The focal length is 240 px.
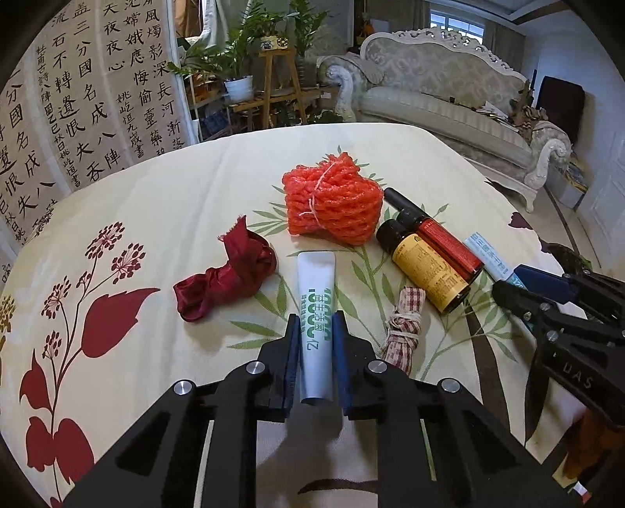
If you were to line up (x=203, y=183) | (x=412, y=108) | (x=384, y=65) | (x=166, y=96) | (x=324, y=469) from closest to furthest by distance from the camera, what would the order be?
(x=324, y=469) → (x=203, y=183) → (x=166, y=96) → (x=412, y=108) → (x=384, y=65)

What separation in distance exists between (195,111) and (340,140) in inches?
46.75

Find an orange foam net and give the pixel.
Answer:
[332, 199]

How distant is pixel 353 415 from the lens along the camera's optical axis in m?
0.06

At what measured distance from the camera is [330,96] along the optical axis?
1449 millimetres

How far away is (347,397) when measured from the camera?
0.07 metres

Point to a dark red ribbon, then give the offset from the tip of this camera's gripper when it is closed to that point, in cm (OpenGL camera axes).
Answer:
(231, 270), offset (-4.6, 3.1, 0.7)

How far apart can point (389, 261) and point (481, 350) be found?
8.6 cm

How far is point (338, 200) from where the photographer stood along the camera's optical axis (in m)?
0.13

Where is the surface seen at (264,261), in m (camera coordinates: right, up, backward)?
(-0.029, 0.001, -0.132)

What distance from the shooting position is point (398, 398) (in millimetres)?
61

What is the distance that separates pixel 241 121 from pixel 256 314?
1.57 meters

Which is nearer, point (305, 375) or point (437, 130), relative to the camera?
point (305, 375)

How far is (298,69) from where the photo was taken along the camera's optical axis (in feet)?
3.29

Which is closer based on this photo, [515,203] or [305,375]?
[305,375]

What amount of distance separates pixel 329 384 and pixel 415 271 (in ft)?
0.27

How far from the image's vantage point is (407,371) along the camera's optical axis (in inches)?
4.04

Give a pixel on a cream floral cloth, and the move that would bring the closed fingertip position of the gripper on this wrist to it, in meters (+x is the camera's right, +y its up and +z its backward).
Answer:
(156, 219), offset (-0.153, 0.077, -0.061)

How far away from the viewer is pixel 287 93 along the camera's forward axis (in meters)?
1.06

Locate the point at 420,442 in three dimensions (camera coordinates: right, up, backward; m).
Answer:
(0.027, -0.046, -0.044)
